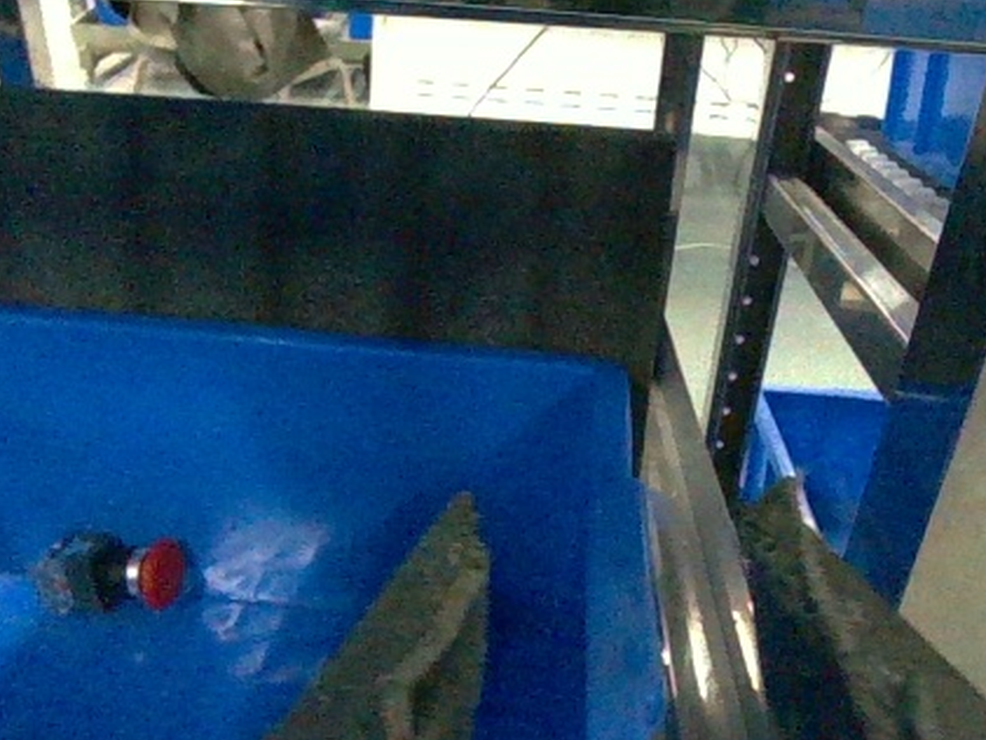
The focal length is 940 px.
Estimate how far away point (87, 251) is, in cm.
49.0
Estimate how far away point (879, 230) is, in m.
0.710
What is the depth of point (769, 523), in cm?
9.3
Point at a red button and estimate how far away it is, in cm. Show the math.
Location: (158, 581)
Endpoints: (151, 606), (171, 539)
Apparent size = √((171 − 151)² + (606 − 539)²) = 70 px
True size ≈ 3.6 cm
Depth = focal length × true size ÷ apparent size = 940 × 3.6 ÷ 70 = 48.3 cm
